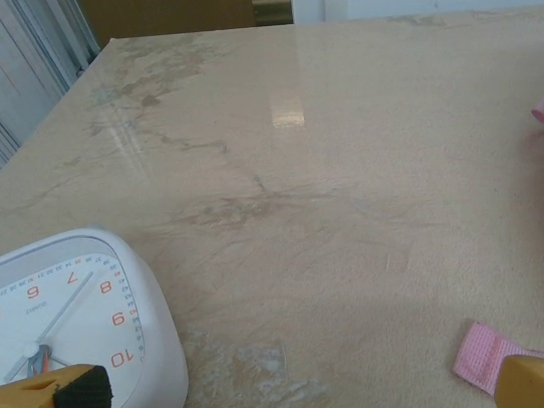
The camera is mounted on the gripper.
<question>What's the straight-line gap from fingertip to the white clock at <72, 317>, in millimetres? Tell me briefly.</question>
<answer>It's 102 millimetres.</answer>
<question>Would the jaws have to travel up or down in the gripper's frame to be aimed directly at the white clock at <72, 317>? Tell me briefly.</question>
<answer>Move the gripper down.</answer>
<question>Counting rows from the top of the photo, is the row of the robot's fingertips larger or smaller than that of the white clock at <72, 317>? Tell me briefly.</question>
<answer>The row number is larger for the robot's fingertips.</answer>
